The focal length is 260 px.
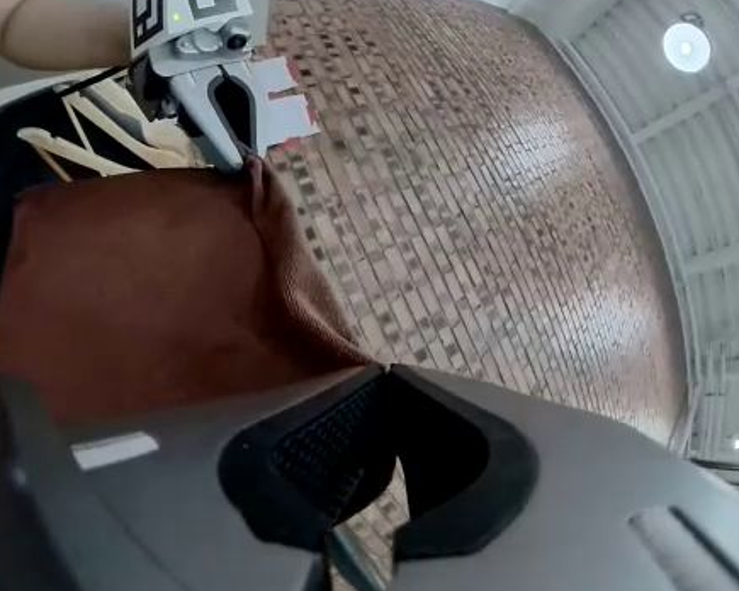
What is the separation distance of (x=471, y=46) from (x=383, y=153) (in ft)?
4.517

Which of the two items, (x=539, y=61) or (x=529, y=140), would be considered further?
(x=539, y=61)

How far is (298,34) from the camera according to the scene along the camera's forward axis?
826mm

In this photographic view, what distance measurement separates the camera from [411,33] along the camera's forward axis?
104.1cm

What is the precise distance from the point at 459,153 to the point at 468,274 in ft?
1.927

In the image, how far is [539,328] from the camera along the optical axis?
3.613ft

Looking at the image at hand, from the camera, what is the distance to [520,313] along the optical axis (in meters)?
1.069

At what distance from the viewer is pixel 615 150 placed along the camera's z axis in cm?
182.0

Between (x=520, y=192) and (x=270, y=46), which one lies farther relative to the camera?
(x=520, y=192)

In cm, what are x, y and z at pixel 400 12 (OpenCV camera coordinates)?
(16.7, -179.9, 103.2)

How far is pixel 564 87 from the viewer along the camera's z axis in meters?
1.611

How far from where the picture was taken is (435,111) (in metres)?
1.025

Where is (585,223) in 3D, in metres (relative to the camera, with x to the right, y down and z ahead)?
(1.459, -0.430, 1.349)

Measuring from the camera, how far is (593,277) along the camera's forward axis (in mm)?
1316

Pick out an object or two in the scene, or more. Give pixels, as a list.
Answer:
- cloth (138, 296)

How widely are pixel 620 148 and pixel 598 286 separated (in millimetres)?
2282

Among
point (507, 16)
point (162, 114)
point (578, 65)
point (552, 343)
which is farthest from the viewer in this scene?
point (578, 65)

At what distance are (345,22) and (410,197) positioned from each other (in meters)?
1.114
